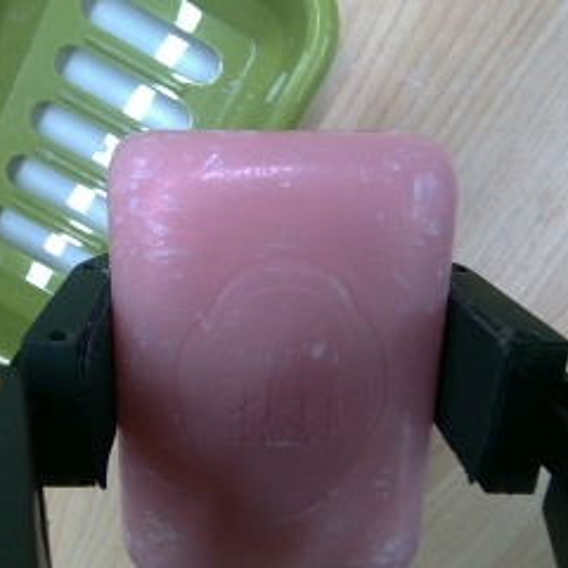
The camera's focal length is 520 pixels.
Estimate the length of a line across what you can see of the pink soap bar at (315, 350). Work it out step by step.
Real span ≈ 4.9 cm
Opposite edges: (119, 350), (439, 350)
Span in the image = 439 - 119 = 320 px
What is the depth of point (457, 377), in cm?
7.8
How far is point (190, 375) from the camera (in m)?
0.077
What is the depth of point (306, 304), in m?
0.074
